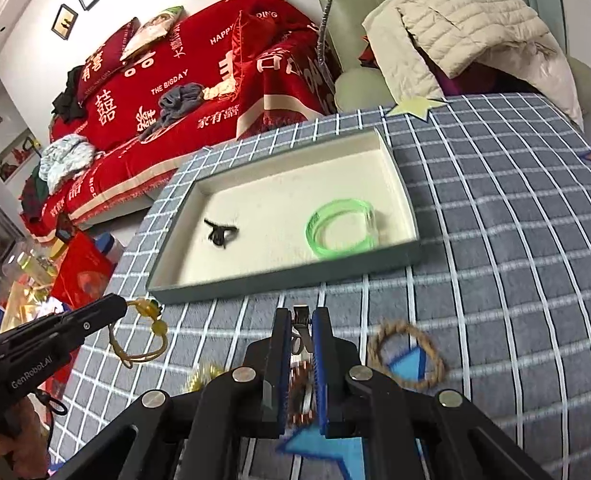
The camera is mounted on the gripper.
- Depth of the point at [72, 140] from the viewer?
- About 176.8 centimetres.
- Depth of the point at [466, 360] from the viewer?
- About 17.5 centimetres.
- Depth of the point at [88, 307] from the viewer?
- About 16.8 centimetres.
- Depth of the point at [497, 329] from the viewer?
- About 17.9 centimetres.
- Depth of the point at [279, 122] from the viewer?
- About 97.9 centimetres.
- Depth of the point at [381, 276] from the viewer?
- About 25.3 centimetres.
